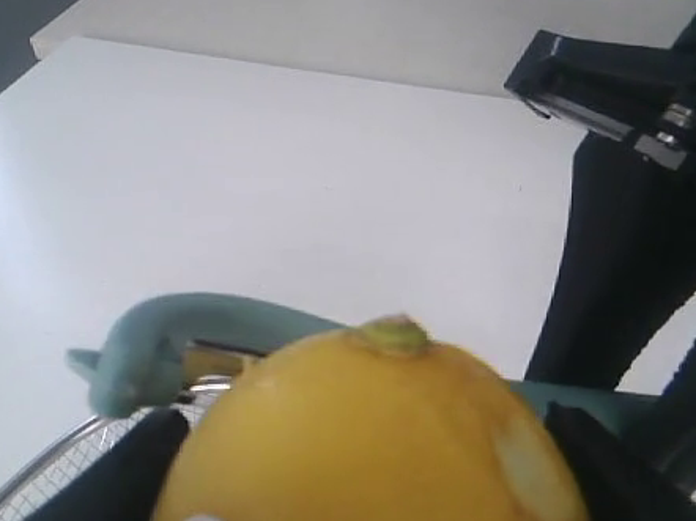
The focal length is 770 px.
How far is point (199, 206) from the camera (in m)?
0.549
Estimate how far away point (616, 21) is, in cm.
73.5
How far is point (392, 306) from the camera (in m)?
0.476
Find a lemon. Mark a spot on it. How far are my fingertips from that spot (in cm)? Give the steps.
Where the fingertips would meet: at (367, 462), depth ≈ 12.0 cm
Lemon: at (370, 507), depth ≈ 8.2 cm
Forward = object depth - fingertip depth = 8.2 - 12.0 = -3.8 cm
Right of the fingertips ≈ 0.0 cm
Down from the fingertips ≈ -0.5 cm
Total distance = √(forward² + right² + down²) = √((-3.8)² + 0.0² + (-0.5)²) = 3.8 cm
